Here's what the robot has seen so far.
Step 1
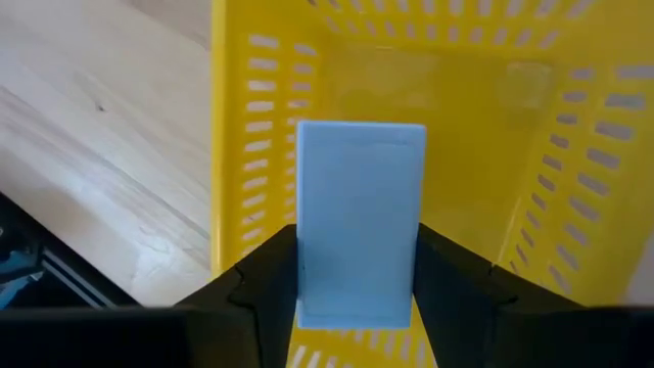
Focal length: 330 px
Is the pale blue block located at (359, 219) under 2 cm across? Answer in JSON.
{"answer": false}
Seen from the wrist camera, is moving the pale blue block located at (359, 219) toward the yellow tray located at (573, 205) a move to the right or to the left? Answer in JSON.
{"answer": "right"}
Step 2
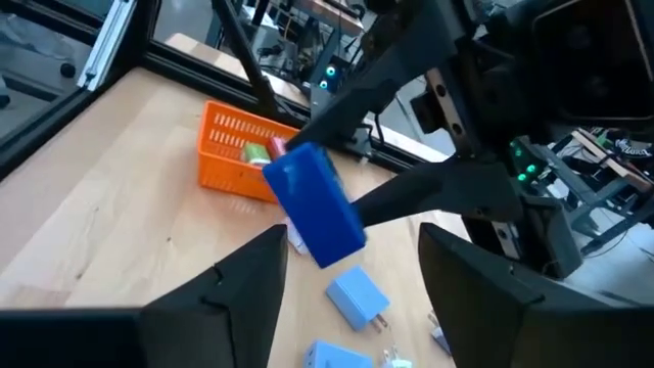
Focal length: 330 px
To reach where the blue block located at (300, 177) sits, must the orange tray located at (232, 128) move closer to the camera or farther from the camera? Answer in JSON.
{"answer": "closer"}
